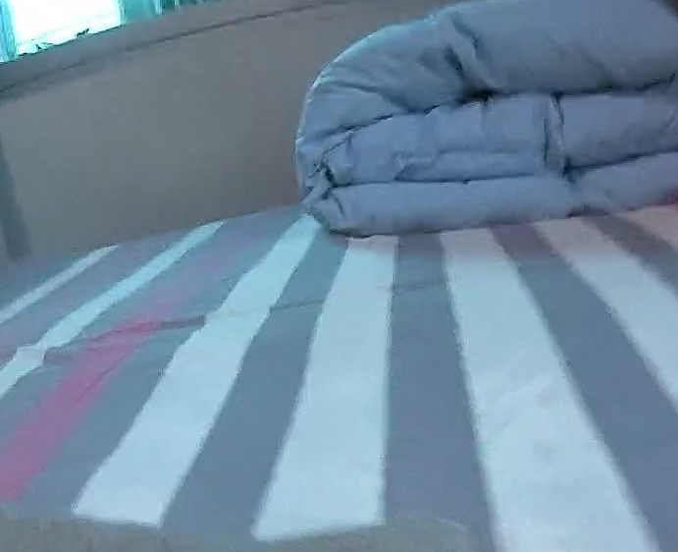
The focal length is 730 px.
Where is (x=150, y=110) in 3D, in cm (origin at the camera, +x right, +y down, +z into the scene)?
(-44.3, -40.2, 168.2)

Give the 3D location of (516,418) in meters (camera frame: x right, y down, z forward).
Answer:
(0.084, 0.066, 0.335)

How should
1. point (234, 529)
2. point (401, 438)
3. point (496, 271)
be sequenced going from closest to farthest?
point (234, 529), point (401, 438), point (496, 271)

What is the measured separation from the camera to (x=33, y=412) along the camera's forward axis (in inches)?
18.84

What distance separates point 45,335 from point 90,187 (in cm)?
111.1

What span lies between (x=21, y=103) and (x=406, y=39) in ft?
4.086

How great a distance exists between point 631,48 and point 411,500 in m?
0.658

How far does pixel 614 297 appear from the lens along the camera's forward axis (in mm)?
480

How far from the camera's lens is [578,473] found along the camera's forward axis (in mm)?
276

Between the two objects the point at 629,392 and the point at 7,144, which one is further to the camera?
the point at 7,144

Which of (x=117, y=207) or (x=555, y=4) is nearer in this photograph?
(x=555, y=4)

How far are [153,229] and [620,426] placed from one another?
1.544m

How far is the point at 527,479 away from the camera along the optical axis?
281 mm

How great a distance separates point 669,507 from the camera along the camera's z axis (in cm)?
24.0

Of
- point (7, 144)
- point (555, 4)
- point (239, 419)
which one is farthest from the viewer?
point (7, 144)

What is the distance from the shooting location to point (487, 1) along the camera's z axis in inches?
31.66

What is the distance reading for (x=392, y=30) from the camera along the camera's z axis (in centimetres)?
83.4

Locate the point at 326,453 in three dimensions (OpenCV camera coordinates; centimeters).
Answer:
(-0.6, 8.2, 33.7)

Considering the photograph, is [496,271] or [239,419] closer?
[239,419]

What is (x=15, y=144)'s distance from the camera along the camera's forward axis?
5.614ft

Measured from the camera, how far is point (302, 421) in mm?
377

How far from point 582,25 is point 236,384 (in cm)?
57.8

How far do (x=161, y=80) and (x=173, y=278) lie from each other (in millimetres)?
1015
